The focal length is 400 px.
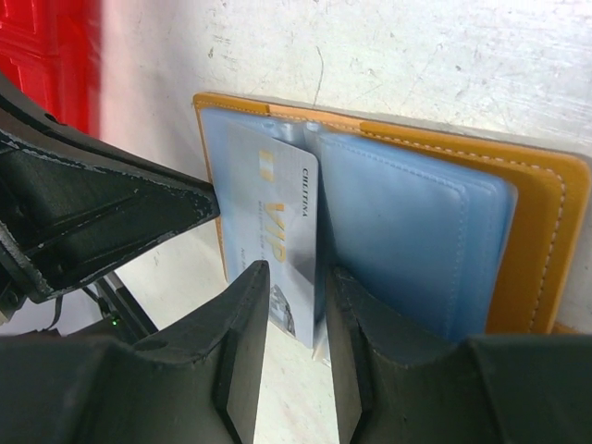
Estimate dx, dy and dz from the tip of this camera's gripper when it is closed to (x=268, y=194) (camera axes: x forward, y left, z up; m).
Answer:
(0.009, 0.011, 0.029)

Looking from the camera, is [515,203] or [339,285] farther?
[339,285]

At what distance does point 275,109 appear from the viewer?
147mm

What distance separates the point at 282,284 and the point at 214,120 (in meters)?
0.075

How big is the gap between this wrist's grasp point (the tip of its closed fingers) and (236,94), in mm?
76

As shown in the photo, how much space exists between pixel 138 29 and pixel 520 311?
0.221 metres

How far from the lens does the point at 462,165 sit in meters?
0.098

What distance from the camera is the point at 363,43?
110 mm

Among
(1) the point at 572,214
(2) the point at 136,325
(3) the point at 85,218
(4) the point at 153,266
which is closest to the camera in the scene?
(1) the point at 572,214

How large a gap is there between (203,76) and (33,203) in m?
0.090

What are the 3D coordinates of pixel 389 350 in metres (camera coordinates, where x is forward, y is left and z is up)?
(0.069, -0.016, -0.022)

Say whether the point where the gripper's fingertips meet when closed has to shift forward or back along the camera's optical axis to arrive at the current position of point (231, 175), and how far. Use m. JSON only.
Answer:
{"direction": "forward", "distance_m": 0.026}

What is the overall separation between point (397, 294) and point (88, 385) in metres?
0.102

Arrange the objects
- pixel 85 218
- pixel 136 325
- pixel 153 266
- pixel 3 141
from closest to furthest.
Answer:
pixel 3 141 < pixel 85 218 < pixel 153 266 < pixel 136 325

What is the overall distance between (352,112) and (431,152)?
3.0 centimetres

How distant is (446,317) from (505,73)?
0.063 meters

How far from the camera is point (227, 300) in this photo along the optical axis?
0.337 feet

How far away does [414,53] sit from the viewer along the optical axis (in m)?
0.100

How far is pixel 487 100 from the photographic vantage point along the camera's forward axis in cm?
9.0

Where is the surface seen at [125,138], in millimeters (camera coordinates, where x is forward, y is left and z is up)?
(290, 122, 60)

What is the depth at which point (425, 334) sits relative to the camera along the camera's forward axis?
0.263 ft

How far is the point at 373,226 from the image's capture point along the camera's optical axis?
121 mm

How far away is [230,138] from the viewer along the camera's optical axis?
0.539 ft

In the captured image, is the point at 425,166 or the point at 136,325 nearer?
the point at 425,166

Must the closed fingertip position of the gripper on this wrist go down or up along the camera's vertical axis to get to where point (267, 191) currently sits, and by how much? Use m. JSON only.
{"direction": "up", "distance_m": 0.030}

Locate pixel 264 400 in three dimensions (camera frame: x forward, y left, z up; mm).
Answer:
(256, 20, -114)

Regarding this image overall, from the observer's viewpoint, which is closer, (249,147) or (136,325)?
(249,147)
